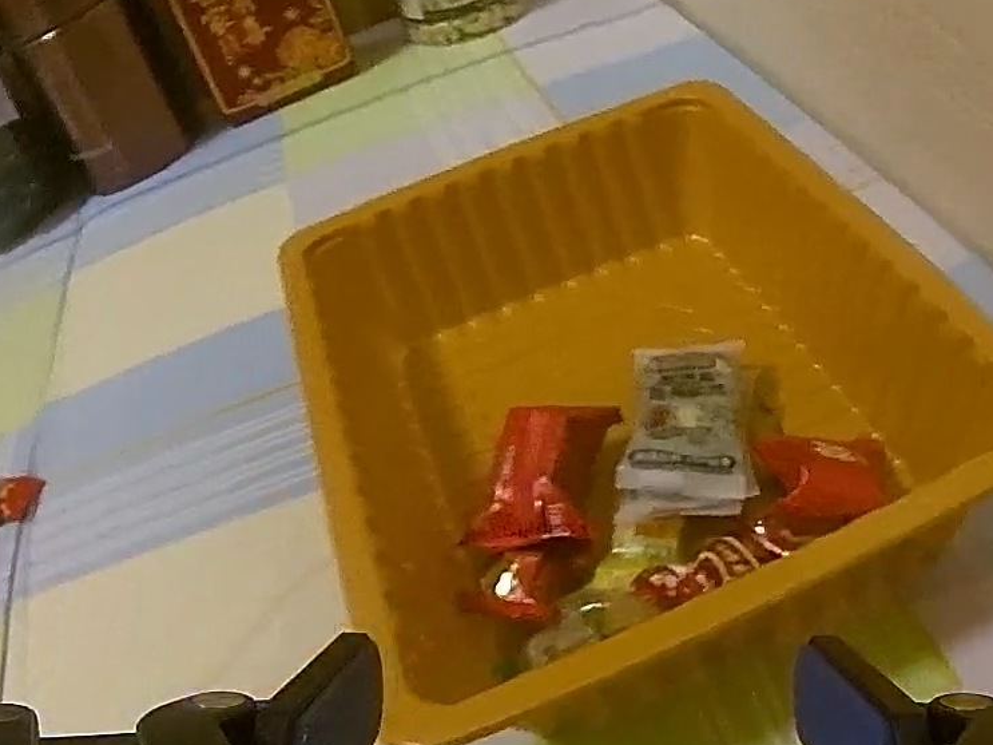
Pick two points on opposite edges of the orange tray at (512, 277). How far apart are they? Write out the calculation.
Physical size ~ 21.3 cm
Edges: (326, 503), (959, 292)
Apparent size = sqrt((959 - 326)**2 + (503 - 292)**2) = 667 px
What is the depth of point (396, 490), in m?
0.348
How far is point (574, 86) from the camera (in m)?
0.614
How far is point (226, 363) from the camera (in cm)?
49.1
